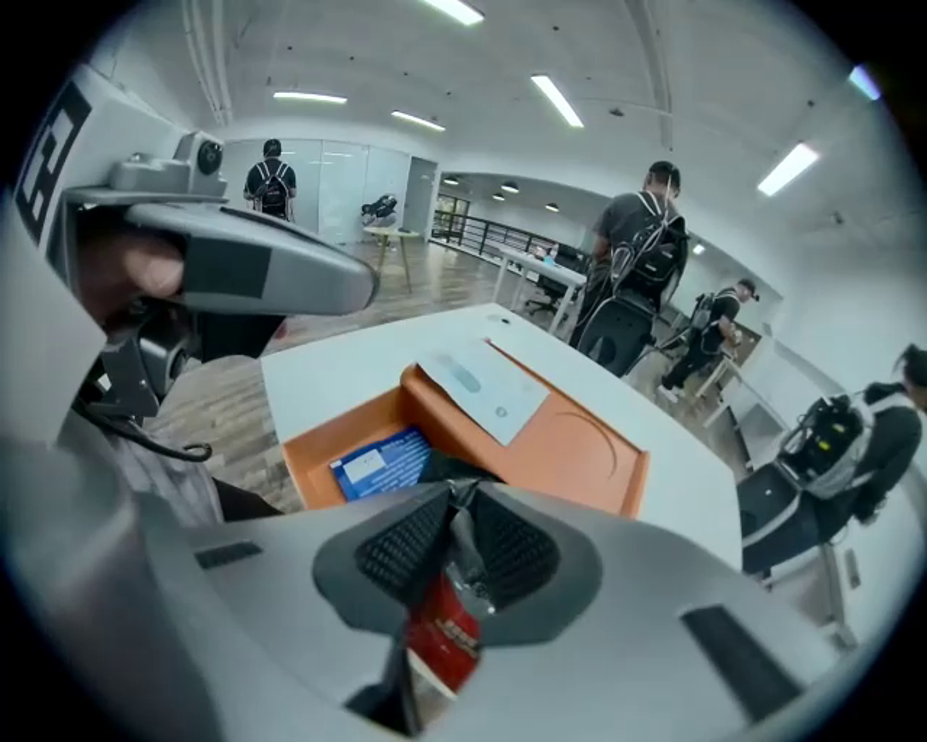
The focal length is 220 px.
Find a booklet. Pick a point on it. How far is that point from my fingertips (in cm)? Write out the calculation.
Where the fingertips would meet: at (452, 479), depth ≈ 10.7 cm
Booklet: at (485, 381), depth ≈ 22.1 cm
Ahead = object depth - fingertip depth = 22.1 - 10.7 = 11.4 cm
Right of the fingertips ≈ 2.7 cm
Down from the fingertips ≈ -4.7 cm
Distance = √(ahead² + right² + down²) = √(11.4² + 2.7² + (-4.7)²) = 12.6 cm
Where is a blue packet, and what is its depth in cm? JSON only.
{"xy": [380, 465], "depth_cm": 18.7}
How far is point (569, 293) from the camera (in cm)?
175.8
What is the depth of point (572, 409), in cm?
22.9
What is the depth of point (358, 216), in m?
3.897
